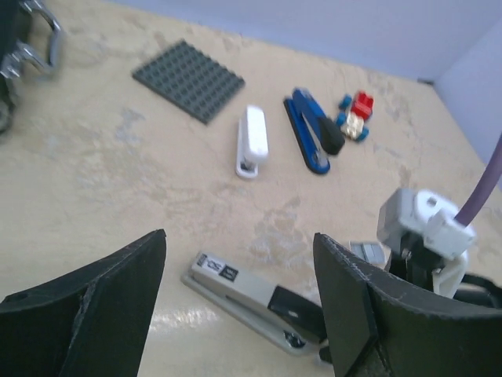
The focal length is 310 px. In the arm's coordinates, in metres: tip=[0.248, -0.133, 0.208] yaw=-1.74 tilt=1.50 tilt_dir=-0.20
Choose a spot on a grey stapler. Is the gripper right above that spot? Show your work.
Grey stapler: at (242, 288)
Spot straight below the gripper: (179, 329)
Offset right in the image ≈ 0.048 m
Offset up in the image ≈ 0.029 m
Image right, in the arm's axes = (cos(yaw), sin(yaw)) = (cos(-1.74), sin(-1.74)) = (-0.168, -0.986)
Image up, in the arm's axes = (-sin(yaw), cos(yaw)) = (0.986, -0.168)
Move = offset right * image right + offset up * image up = 0.048 * (-0.168, -0.986) + 0.029 * (0.986, -0.168) = (0.021, -0.052) m
Goal = tip + move = (0.248, -0.133) + (0.021, -0.052) = (0.269, -0.185) m
Length of the move = sqrt(0.021^2 + (-0.052)^2) = 0.056 m
Lined up (within 0.02 m)? 0.056 >= 0.02, so no
